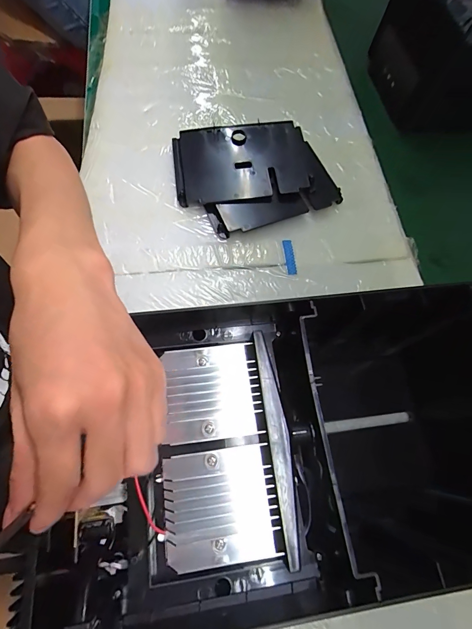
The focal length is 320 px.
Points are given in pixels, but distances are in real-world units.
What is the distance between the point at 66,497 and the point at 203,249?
309 mm

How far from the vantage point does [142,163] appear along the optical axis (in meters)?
0.456

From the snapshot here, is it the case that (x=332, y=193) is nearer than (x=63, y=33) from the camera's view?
Yes

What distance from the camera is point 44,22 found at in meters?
0.962

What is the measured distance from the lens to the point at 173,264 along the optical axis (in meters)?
0.398

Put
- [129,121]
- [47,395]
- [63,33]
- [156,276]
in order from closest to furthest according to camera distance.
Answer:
[47,395] → [156,276] → [129,121] → [63,33]

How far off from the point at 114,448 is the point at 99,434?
1.1 cm

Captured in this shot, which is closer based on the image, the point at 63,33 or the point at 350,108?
the point at 350,108

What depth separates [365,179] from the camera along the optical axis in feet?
1.547

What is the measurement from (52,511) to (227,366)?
0.850 ft

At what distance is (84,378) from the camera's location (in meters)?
0.145

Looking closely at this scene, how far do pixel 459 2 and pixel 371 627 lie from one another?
815mm

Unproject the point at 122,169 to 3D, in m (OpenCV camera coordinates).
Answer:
(-0.157, -0.201, 0.449)

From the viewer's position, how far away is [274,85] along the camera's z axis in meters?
0.538

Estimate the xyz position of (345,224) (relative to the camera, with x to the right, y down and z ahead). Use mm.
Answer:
(146, -120, 434)

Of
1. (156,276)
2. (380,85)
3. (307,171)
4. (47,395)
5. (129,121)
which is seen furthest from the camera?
(380,85)

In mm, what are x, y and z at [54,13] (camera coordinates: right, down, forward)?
(-511, -847, 914)

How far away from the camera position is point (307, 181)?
1.410 ft

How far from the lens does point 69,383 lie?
0.463ft

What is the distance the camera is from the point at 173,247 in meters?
0.407

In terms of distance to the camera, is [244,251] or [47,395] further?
[244,251]

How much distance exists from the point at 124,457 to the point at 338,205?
41.6cm

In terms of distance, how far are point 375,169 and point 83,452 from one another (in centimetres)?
51.7
